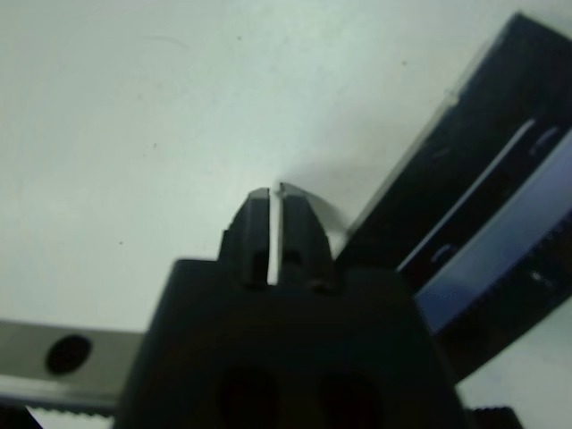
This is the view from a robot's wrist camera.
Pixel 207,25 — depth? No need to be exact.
It's roughly 12 cm from the lens.
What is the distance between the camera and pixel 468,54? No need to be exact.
Looks like 8 cm.
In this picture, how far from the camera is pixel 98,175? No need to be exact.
Roughly 17 cm.
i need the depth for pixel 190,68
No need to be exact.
It's roughly 12 cm from the lens.
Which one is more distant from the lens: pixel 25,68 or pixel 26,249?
Pixel 26,249, by depth.
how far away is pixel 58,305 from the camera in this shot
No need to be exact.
Estimated at 24 cm.
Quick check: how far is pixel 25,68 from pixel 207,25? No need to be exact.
Roughly 16 cm.
